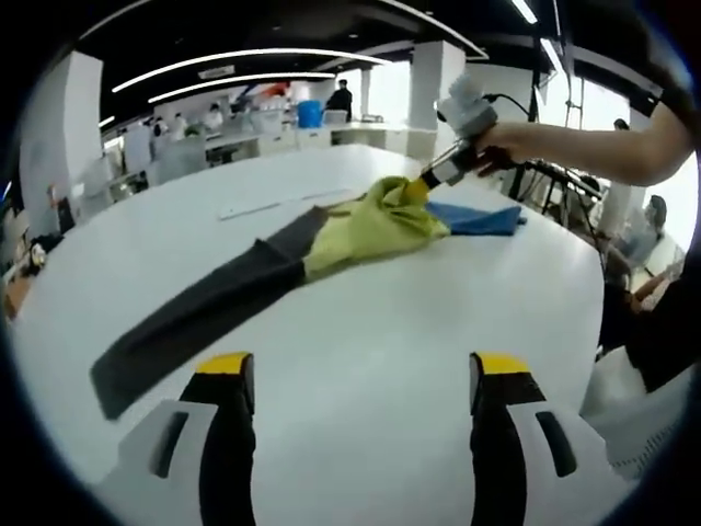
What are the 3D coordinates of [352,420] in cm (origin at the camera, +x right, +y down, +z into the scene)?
(-0.6, 12.1, 14.4)

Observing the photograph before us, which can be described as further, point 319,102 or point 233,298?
point 319,102

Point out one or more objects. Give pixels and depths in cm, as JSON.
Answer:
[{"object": "long dark grey fabric strip", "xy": [197, 318], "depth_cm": 19.6}, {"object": "blue fabric panel", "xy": [477, 217], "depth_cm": 42.3}, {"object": "pale yellow cloth garment", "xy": [367, 225], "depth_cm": 31.0}, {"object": "white round tabletop", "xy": [372, 329], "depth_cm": 21.7}]

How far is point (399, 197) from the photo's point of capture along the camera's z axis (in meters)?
0.328

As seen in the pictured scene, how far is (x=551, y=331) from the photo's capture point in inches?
7.95

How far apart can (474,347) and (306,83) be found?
22.605 ft

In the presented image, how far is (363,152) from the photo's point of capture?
3.008 feet

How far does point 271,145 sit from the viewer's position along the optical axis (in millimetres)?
1995

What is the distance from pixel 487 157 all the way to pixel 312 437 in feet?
1.199

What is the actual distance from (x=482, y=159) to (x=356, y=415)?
326mm

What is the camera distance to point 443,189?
581 mm

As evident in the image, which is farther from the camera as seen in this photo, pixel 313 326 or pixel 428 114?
pixel 428 114

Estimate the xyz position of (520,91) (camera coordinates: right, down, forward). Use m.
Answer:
(3.106, -3.222, 2.785)

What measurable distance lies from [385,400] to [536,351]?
17.4cm

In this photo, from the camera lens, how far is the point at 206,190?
53.8 cm

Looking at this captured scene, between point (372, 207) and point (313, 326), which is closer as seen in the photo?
point (313, 326)

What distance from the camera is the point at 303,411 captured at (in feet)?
0.482

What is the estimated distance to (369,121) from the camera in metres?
4.118
